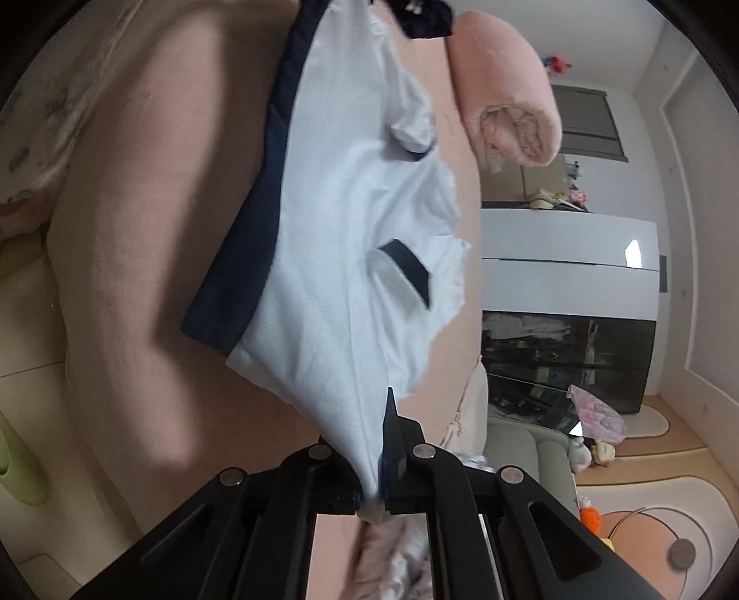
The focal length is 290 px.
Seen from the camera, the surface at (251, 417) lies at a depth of 135 millimetres.
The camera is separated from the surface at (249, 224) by 75 millimetres.
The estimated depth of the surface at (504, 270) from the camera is 1790 millimetres.
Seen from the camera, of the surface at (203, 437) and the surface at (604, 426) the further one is the surface at (604, 426).
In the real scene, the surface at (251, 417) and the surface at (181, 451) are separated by 44 millimetres, point to point.
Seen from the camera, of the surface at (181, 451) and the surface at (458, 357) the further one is the surface at (458, 357).
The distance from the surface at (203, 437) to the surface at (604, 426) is 1992 millimetres.
